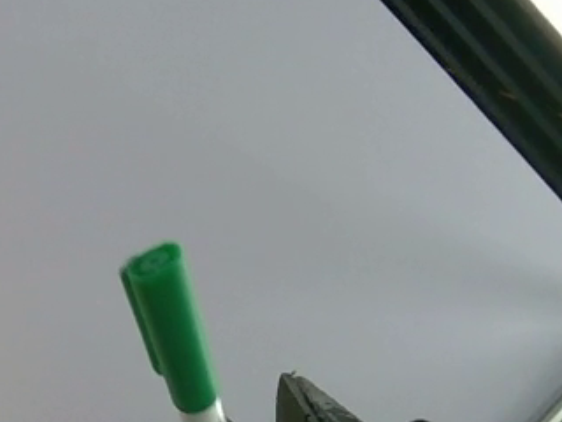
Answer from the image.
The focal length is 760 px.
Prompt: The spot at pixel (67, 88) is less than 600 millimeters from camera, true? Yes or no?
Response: no

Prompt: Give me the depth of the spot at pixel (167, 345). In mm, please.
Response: 155

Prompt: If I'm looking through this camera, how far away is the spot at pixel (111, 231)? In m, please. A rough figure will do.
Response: 0.79

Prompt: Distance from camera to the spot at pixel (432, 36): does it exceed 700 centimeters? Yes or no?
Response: no

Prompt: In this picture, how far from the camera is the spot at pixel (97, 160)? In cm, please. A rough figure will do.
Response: 79

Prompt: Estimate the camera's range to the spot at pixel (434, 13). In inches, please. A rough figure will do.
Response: 127

